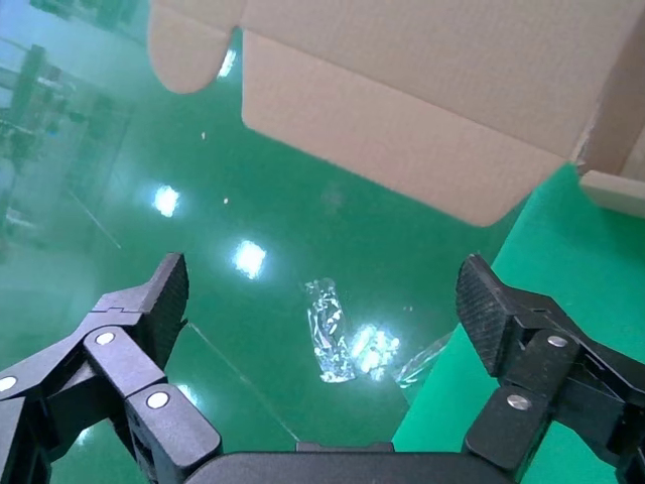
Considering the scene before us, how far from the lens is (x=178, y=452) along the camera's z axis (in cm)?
7.3

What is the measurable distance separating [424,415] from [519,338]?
0.200m

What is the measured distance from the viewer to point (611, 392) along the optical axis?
0.331 ft

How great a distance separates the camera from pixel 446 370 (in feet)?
0.962

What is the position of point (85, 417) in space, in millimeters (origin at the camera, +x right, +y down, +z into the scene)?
(-56, 42, 99)

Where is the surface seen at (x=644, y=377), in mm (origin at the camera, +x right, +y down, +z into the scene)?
(71, 30, 101)

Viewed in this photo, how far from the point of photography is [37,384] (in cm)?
8.9

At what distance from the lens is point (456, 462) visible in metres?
0.072

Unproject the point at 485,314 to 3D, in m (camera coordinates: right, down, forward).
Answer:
(0.050, 0.022, 0.139)

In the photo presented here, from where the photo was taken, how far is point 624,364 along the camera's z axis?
0.105 meters

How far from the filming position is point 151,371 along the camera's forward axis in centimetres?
9.3

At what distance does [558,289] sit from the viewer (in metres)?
0.259

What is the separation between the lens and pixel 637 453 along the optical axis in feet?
0.316
